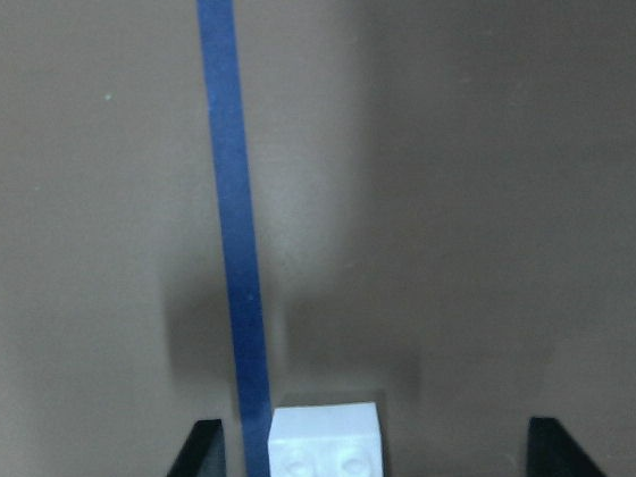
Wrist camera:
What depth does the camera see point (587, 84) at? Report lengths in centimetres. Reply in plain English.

From where the picture was taken, point (587, 84) is about 14.5 centimetres away.

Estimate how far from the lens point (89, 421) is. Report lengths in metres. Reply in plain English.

From where the picture was taken, point (89, 421) is about 0.172 metres away.

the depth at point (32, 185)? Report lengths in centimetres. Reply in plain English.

The camera is separated from point (32, 185) by 15.8 centimetres.

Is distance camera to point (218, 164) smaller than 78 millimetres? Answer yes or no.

No

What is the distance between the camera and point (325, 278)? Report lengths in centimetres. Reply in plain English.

Point (325, 278) lies at roughly 16.0 centimetres from the camera.

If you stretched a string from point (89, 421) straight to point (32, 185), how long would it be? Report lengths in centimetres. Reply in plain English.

Taking depth into account, point (89, 421) and point (32, 185) are 7.7 centimetres apart.

